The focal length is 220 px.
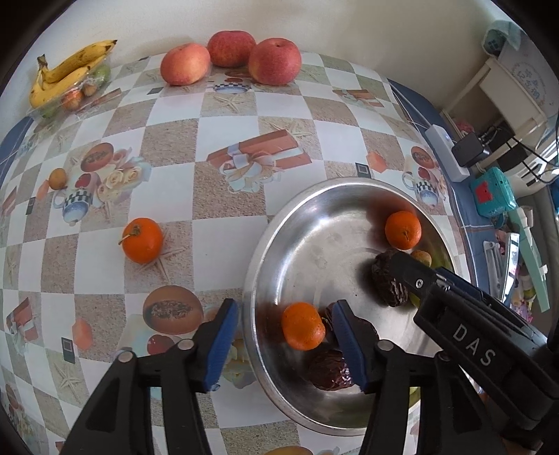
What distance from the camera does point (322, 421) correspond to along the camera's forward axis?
12.5 cm

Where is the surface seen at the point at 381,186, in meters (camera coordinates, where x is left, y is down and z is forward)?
(-0.098, -0.060, 0.193)

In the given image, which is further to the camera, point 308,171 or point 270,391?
point 308,171

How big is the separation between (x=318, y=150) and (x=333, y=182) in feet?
0.221

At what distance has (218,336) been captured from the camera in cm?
8.2

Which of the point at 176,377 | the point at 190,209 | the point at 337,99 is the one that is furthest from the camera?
the point at 337,99

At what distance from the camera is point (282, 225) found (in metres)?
0.159

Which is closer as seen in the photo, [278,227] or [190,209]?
[278,227]

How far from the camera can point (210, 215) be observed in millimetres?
183

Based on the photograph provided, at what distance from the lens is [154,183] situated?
0.179 m

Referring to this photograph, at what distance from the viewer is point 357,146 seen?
239 millimetres

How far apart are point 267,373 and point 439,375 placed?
107 millimetres

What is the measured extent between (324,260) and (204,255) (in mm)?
105

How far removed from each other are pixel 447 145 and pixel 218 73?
1.390 ft

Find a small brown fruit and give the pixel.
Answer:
(57, 178)

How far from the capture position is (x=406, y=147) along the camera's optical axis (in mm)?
261

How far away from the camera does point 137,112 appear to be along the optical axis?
19.1 cm

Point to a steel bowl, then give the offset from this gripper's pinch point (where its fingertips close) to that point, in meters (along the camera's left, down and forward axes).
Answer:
(307, 224), offset (-0.021, -0.054, 0.056)

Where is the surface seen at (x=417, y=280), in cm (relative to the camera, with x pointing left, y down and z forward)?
(-8.6, 2.2, 11.7)
